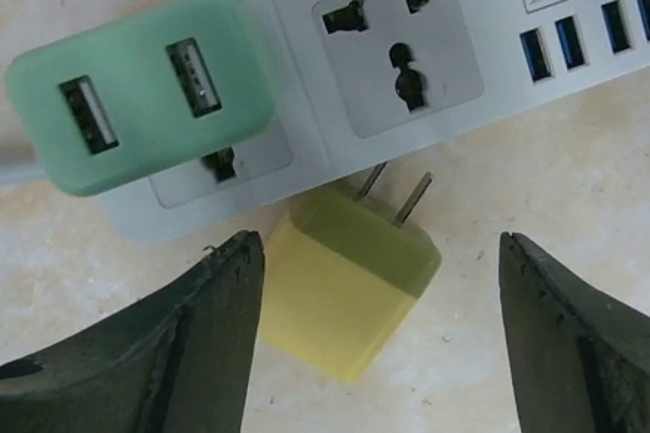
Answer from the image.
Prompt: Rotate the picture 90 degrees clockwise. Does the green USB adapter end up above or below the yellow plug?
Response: above

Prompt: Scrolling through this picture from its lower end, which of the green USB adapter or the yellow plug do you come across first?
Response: the yellow plug

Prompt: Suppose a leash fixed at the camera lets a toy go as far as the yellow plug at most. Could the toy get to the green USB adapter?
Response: yes

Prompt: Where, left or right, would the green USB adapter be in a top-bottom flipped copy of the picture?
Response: left

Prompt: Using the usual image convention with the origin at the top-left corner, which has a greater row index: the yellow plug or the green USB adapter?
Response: the yellow plug

